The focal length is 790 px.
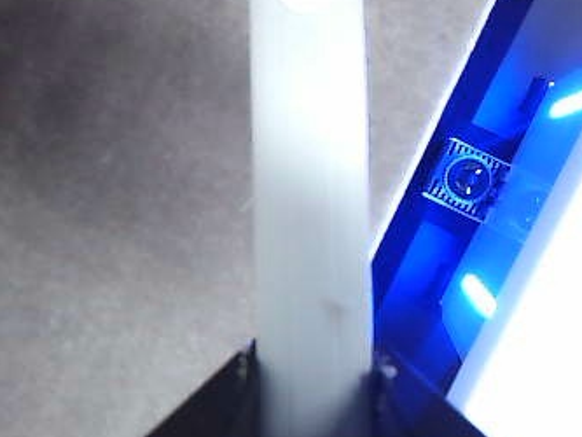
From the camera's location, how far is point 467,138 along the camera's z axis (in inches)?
36.45

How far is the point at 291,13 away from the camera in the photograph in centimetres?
11.6

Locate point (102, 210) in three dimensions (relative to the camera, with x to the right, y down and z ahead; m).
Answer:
(-0.060, -0.003, 0.254)

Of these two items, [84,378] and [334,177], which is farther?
[84,378]

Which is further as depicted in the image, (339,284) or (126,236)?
(126,236)

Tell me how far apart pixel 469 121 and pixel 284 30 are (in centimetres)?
84.1

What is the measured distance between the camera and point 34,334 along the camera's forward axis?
25.7 cm

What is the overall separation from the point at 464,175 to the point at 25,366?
0.711 meters

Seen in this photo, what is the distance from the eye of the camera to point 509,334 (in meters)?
0.258

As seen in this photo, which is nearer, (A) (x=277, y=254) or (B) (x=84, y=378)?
(A) (x=277, y=254)

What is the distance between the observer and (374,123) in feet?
0.834

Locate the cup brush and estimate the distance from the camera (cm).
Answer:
(306,231), 11.6 cm

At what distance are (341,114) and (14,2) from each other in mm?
169

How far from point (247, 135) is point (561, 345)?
0.124 m

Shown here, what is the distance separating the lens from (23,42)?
249mm

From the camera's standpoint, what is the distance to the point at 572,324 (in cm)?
25.9

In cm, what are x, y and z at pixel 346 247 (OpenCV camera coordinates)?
(0.8, 0.4, 11.6)

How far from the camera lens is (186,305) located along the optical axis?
0.258 metres
